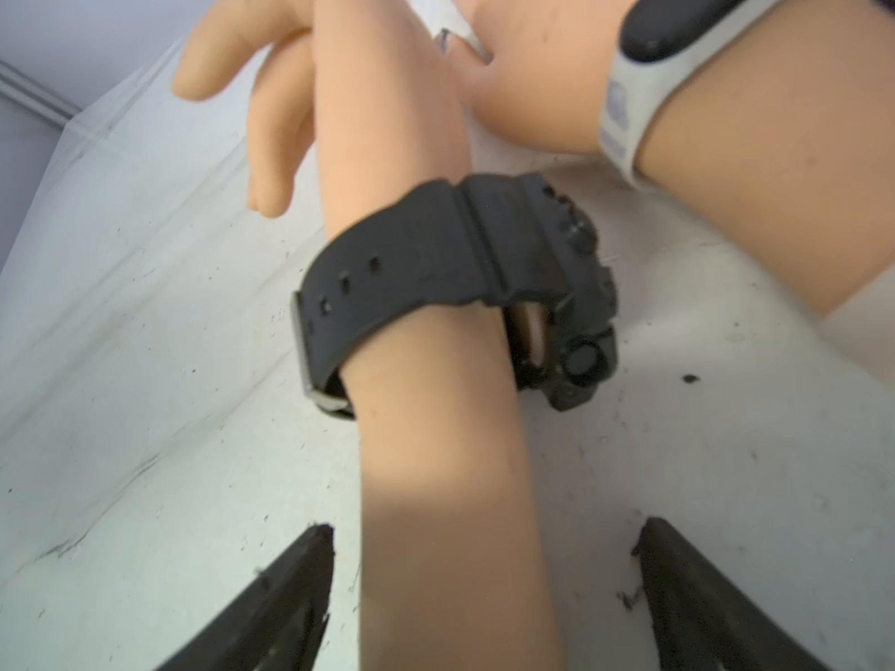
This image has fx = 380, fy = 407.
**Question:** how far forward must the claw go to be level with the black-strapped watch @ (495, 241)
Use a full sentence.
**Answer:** The forward distance from the fingertips along the approach axis to the black-strapped watch @ (495, 241) is 0.010 m.

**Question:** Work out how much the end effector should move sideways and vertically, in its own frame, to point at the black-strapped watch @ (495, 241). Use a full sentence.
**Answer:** In the gripper's frame, pointing the fingers straight at the black-strapped watch @ (495, 241) calls for a shift of 0.002 m to the right and 0.069 m up.

